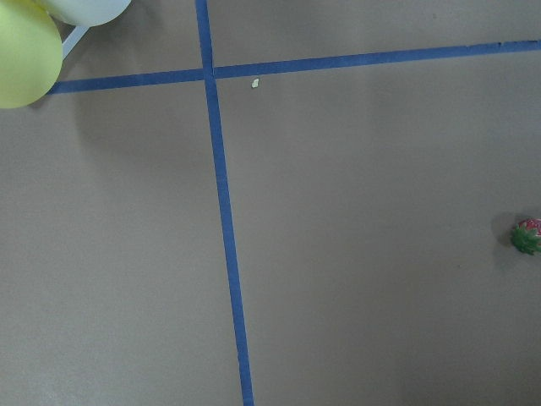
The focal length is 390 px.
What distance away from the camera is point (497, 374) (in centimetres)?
38.9

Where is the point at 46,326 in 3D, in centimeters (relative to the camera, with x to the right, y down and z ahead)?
(-20.0, 10.9, 35.0)

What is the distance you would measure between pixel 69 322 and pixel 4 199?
0.122m

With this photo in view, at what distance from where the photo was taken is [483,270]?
1.239 feet

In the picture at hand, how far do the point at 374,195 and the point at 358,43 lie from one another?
137 millimetres

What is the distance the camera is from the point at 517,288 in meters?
0.382

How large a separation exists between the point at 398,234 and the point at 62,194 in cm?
30.4

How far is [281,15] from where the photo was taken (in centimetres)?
34.2

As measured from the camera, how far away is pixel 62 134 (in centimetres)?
33.6

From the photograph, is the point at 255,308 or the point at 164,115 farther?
the point at 255,308

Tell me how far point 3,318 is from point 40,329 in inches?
1.28

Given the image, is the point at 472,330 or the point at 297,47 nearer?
the point at 297,47

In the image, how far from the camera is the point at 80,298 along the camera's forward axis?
1.149 ft

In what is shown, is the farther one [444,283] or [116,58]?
[444,283]

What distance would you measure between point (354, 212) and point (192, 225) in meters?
0.148

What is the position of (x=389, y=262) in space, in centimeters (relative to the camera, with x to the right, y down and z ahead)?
(11.1, 5.4, 37.0)

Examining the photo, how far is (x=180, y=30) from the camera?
337mm

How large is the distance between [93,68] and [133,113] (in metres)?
0.050

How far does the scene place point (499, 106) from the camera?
1.195 ft

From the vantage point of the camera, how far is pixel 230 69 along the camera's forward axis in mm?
343

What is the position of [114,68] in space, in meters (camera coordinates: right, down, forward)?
(-0.133, -0.116, 0.335)
